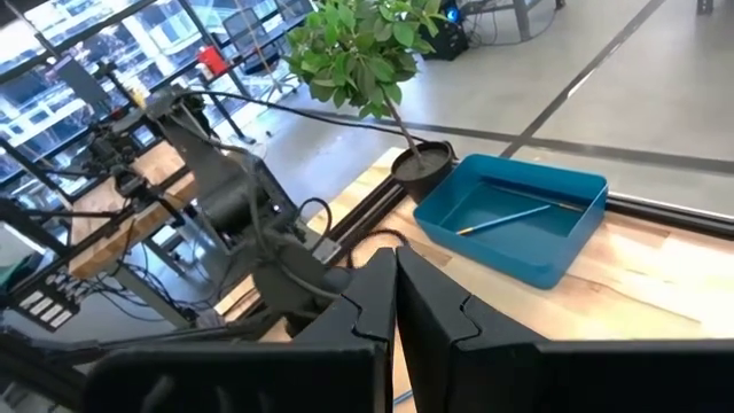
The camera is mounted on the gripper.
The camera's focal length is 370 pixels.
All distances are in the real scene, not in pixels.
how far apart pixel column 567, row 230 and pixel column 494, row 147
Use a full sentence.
The real-world distance between pixel column 567, row 230 and pixel column 494, row 147 is approximately 5.8 feet.

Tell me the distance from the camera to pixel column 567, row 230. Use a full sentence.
The photo places pixel column 567, row 230 at a depth of 1.9 feet.

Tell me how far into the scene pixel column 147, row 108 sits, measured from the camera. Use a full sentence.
The depth at pixel column 147, row 108 is 1.5 feet.

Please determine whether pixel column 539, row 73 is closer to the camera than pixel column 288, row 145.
yes

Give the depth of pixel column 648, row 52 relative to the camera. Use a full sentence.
The z-distance from the camera to pixel column 648, row 52 is 7.4 feet.

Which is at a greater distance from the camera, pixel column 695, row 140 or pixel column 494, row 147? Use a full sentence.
Between pixel column 695, row 140 and pixel column 494, row 147, the greater distance from the camera belongs to pixel column 494, row 147.

